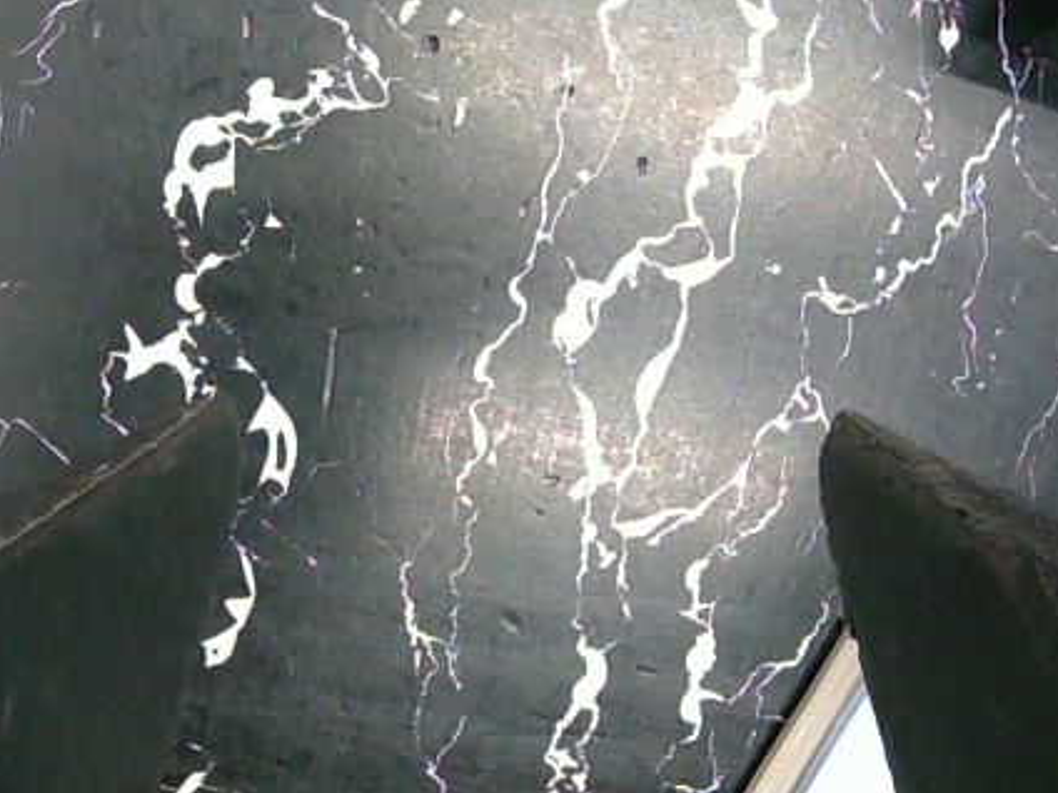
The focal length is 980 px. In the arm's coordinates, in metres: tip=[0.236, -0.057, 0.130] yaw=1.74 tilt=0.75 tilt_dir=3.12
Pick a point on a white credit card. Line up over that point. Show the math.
White credit card: pixel (819, 789)
Going straight down, the gripper lands at: (458, 316)
Error right in the picture ≈ 0.107 m
Error up in the picture ≈ -0.146 m
Picture right, in the arm's axes = (cos(yaw), sin(yaw)) = (cos(1.74), sin(1.74)) = (-0.168, 0.986)
Picture up, in the arm's axes = (-sin(yaw), cos(yaw)) = (-0.986, -0.168)
Move = error right · picture right + error up · picture up = 0.107 · (-0.168, 0.986) + (-0.146) · (-0.986, -0.168) = (0.126, 0.130) m
Goal = tip + move = (0.236, -0.057) + (0.126, 0.130) = (0.362, 0.073) m
Distance to move = √(0.126² + 0.130²) = 0.181 m
Lined up before moving (within 0.02 m)? 0.181 ≥ 0.02, so no
